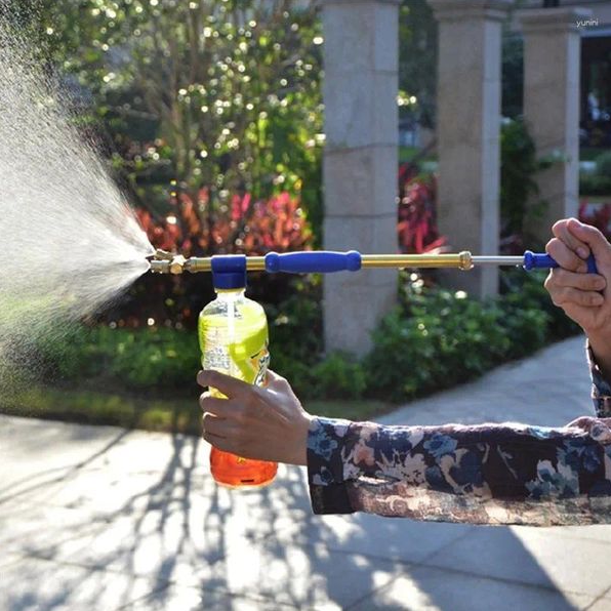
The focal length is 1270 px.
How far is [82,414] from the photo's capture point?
26.1 feet

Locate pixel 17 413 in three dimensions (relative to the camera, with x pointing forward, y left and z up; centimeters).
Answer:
(807, 183, -69)

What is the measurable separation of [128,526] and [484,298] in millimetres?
5065

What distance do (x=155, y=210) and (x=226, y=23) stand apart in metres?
1.65

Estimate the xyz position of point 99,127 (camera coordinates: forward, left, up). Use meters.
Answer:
(9.20, 1.49, 1.29)

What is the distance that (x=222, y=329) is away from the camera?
99.8 inches

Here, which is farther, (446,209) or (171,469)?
(446,209)

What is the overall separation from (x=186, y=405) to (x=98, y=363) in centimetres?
115

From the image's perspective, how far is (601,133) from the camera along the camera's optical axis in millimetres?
33500

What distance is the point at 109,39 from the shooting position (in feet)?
31.8

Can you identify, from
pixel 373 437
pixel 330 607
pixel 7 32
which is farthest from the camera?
pixel 7 32

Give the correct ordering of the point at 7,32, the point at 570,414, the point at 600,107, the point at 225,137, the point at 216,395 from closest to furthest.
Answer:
the point at 216,395 → the point at 7,32 → the point at 570,414 → the point at 225,137 → the point at 600,107

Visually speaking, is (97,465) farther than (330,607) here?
Yes

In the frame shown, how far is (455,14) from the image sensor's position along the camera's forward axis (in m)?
10.2

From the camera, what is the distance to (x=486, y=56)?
10.2 m

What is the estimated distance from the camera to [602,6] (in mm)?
25375

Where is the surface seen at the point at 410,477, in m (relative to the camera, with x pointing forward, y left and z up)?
(2.14, -0.18, -0.29)

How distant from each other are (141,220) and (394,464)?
7.50 meters

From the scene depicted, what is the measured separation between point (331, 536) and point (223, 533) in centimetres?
48

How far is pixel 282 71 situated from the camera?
404 inches

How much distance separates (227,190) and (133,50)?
4.25 feet

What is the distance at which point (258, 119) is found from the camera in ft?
32.5
